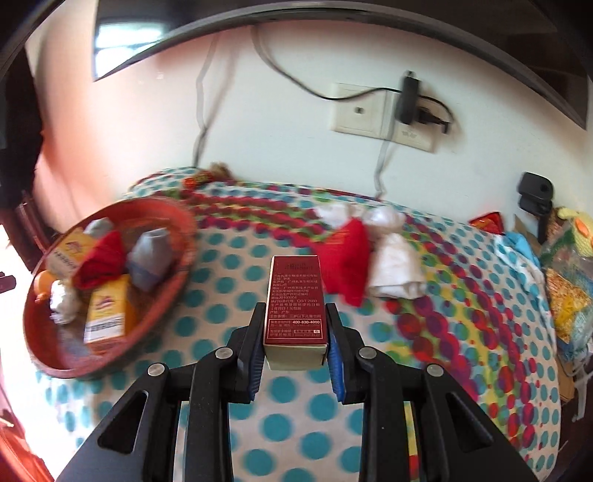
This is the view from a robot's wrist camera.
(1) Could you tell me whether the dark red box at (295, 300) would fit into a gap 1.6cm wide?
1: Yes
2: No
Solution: 2
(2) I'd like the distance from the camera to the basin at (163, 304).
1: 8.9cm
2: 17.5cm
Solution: 2
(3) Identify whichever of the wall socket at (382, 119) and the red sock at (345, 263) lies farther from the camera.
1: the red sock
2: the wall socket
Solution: 2
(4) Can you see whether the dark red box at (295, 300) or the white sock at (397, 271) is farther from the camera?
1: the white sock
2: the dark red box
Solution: 1
